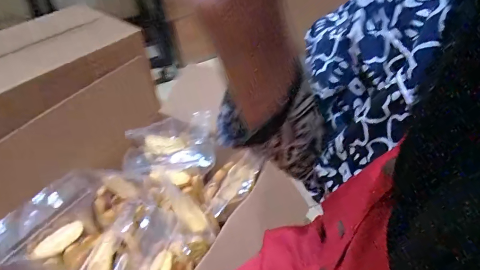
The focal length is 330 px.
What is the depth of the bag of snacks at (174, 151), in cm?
75.4
